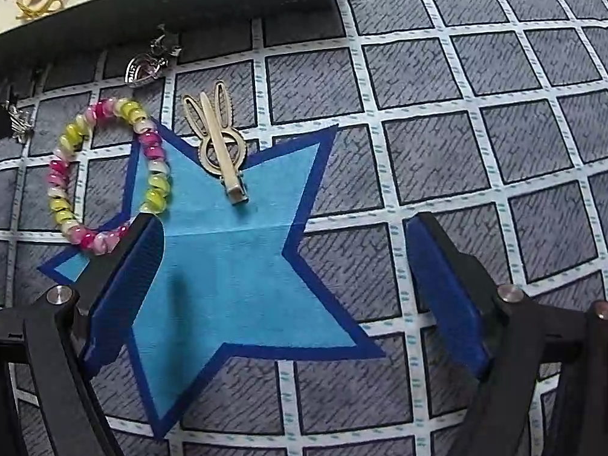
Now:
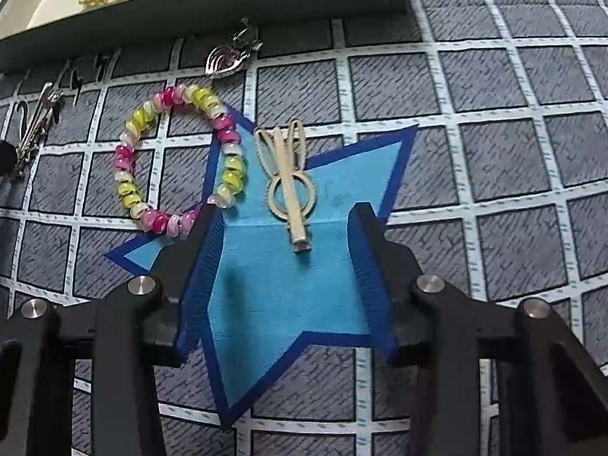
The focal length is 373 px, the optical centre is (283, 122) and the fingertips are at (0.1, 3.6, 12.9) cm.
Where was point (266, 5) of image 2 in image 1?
[190, 9]
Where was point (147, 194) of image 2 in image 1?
[74, 207]
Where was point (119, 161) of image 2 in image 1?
[52, 177]
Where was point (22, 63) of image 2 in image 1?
out of view
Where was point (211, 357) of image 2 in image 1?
[138, 368]
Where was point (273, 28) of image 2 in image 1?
[194, 32]
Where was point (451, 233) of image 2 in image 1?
[375, 238]
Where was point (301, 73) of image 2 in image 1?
[219, 77]
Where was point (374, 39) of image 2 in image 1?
[294, 37]
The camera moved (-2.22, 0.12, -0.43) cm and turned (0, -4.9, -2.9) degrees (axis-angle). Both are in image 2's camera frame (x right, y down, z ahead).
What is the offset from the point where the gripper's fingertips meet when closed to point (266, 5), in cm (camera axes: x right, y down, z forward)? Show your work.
Same point in image 1: (190, 9)
Lens distortion: too large to triangulate
Depth: about 17.7 cm
Right of the camera = (x - centre x) * depth / focal length = (266 - 283) * 17.7 / 373 = -0.8 cm
Down from the camera = (y - centre y) * depth / focal length = (5 - 122) * 17.7 / 373 = -5.6 cm
Offset = (right, down, depth) - fingertips = (-0.8, -5.6, 17.7) - (0.1, 3.6, 12.9) = (-0.9, -9.2, 4.8) cm
Between the fingers? no
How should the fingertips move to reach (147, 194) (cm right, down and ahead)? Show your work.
Same point in image 1: (74, 207)
Lens distortion: too large to triangulate
Depth: about 15.7 cm
Right of the camera: about -6.1 cm
Down from the camera: about 3.2 cm
Offset = (right, down, depth) - fingertips = (-6.1, 3.2, 15.7) - (0.1, 3.6, 12.9) = (-6.2, -0.4, 2.8) cm
Between the fingers? no
